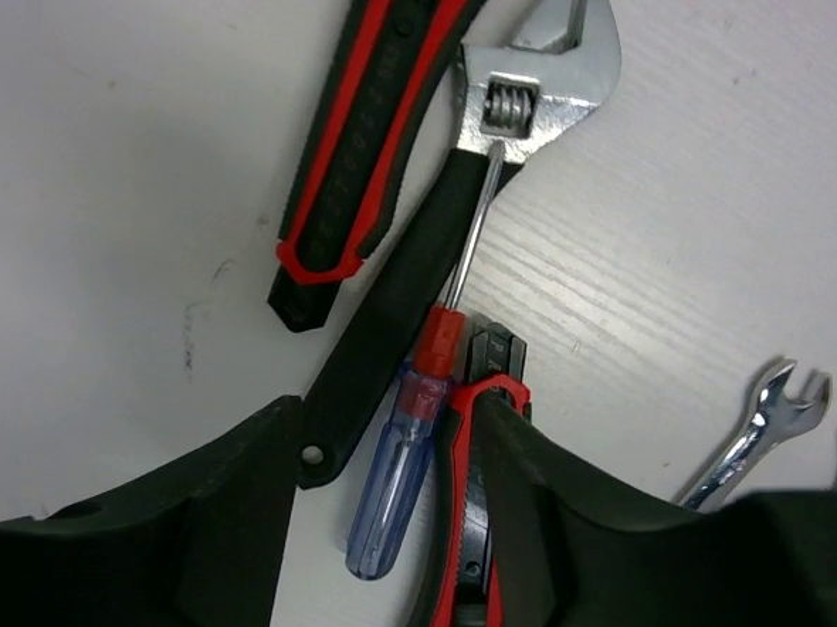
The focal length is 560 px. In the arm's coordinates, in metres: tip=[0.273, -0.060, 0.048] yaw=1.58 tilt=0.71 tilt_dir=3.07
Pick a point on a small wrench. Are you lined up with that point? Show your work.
Small wrench: at (778, 419)
Going straight down, the gripper lands at: (385, 376)
Error right in the image ≈ 0.150 m
Error up in the image ≈ -0.022 m
Image right, in the arm's axes = (cos(yaw), sin(yaw)) = (cos(1.58), sin(1.58)) = (-0.009, 1.000)
Image up, in the arm's axes = (-sin(yaw), cos(yaw)) = (-1.000, -0.009)
Move = error right × image right + error up × image up = 0.150 × (-0.009, 1.000) + (-0.022) × (-1.000, -0.009) = (0.021, 0.150) m
Goal = tip + move = (0.273, -0.060) + (0.021, 0.150) = (0.294, 0.090) m
Length of the move = √(0.021² + 0.150²) = 0.151 m
Lined up (within 0.02 m)? 0.151 ≥ 0.02, so no
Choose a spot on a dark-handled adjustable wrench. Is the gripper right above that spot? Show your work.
Dark-handled adjustable wrench: at (531, 88)
Going straight down, the gripper lands at: (385, 376)
Error right in the image ≈ 0.046 m
Error up in the image ≈ 0.091 m
Image right, in the arm's axes = (cos(yaw), sin(yaw)) = (cos(1.58), sin(1.58)) = (-0.009, 1.000)
Image up, in the arm's axes = (-sin(yaw), cos(yaw)) = (-1.000, -0.009)
Move = error right × image right + error up × image up = 0.046 × (-0.009, 1.000) + 0.091 × (-1.000, -0.009) = (-0.091, 0.045) m
Goal = tip + move = (0.273, -0.060) + (-0.091, 0.045) = (0.182, -0.015) m
Length of the move = √((-0.091)² + 0.045²) = 0.102 m
Lined up (within 0.02 m)? 0.102 ≥ 0.02, so no
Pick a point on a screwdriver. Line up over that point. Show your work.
Screwdriver: at (402, 457)
Going straight down, the gripper lands at: (385, 376)
Error right in the image ≈ 0.005 m
Error up in the image ≈ -0.027 m
Image right, in the arm's axes = (cos(yaw), sin(yaw)) = (cos(1.58), sin(1.58)) = (-0.009, 1.000)
Image up, in the arm's axes = (-sin(yaw), cos(yaw)) = (-1.000, -0.009)
Move = error right × image right + error up × image up = 0.005 × (-0.009, 1.000) + (-0.027) × (-1.000, -0.009) = (0.027, 0.005) m
Goal = tip + move = (0.273, -0.060) + (0.027, 0.005) = (0.300, -0.055) m
Length of the move = √(0.027² + 0.005²) = 0.027 m
Lined up before the move (within 0.02 m)? 0.027 ≥ 0.02, so no
